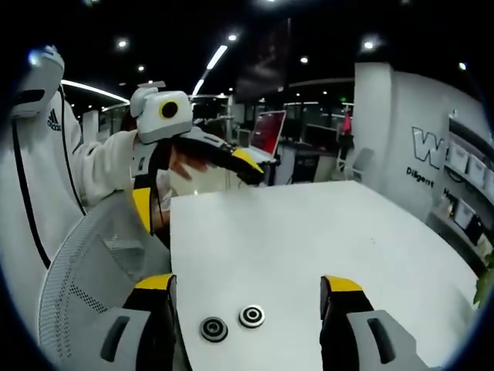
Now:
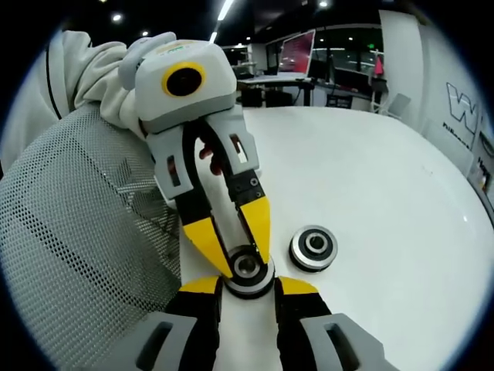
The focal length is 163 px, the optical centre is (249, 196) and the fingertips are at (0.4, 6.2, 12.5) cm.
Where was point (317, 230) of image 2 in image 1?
[253, 308]
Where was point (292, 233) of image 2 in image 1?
[240, 308]
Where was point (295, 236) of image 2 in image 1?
[241, 311]
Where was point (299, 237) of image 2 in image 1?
[243, 311]
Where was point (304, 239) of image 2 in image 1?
[246, 312]
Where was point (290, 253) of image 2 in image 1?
[239, 319]
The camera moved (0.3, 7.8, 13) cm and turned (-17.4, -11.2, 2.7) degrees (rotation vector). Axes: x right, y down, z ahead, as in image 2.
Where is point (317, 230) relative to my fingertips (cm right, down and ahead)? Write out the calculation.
Match in image 1: (253, 308)
Lens distortion: too large to triangulate
Estimated depth: about 13.4 cm
Right of the camera: about 6.1 cm
Down from the camera: about 3.1 cm
Offset = (right, down, depth) - fingertips = (6.1, 3.1, 13.4) - (0.4, 6.2, 12.5) = (5.7, -3.1, 0.9) cm
Would closing now pinch that exact spot? no
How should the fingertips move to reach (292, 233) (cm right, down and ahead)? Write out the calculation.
Match in image 1: (240, 308)
Lens distortion: too large to triangulate
Estimated depth: about 15.6 cm
Right of the camera: about 4.3 cm
Down from the camera: about 3.8 cm
Offset = (right, down, depth) - fingertips = (4.3, 3.8, 15.6) - (0.4, 6.2, 12.5) = (3.9, -2.4, 3.1) cm
Would closing now pinch that exact spot? no
